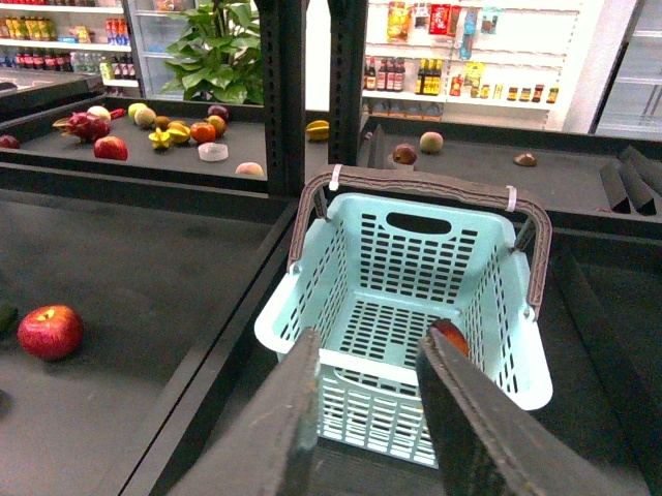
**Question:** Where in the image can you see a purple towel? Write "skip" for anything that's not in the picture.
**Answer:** skip

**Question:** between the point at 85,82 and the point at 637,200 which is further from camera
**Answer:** point at 85,82

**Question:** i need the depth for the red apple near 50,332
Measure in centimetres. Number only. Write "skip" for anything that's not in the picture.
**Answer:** 58.0

